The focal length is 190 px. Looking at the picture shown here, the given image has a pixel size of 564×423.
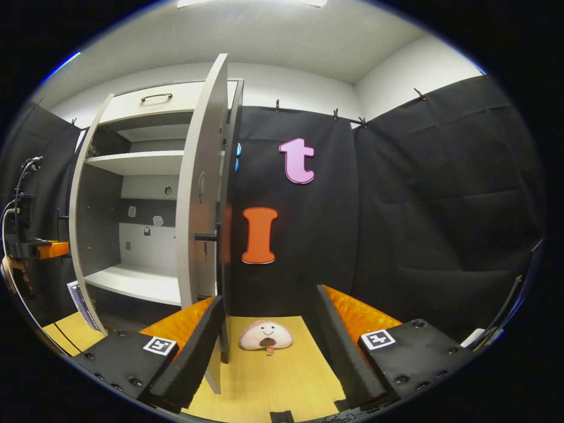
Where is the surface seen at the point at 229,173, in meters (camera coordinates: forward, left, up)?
(0.485, 0.141, 0.119)

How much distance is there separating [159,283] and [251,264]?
50.0 cm

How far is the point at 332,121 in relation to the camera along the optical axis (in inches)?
45.96

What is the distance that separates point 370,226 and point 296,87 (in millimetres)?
1796

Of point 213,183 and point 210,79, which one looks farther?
point 213,183

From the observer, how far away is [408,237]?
33.87 inches

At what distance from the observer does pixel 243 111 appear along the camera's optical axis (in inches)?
40.01

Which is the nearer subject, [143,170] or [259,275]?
[143,170]

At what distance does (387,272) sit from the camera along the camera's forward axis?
0.931 m

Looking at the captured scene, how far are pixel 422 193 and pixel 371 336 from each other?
1.029 meters

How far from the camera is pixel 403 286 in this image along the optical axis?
803mm

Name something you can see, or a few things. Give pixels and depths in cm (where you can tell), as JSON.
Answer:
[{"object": "light wooden tabletop", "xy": [294, 376]}, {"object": "small plush face toy", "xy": [265, 336], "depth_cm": 59.7}]

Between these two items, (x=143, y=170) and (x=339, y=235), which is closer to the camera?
(x=143, y=170)

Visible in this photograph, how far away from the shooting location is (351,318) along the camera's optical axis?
91 millimetres

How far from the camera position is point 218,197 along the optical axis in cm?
46.0

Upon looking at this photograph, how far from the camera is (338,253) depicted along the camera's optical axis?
1072 millimetres

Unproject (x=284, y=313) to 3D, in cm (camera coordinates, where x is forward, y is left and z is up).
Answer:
(96.0, -2.5, -68.0)

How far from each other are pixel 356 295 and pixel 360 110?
227.0 centimetres
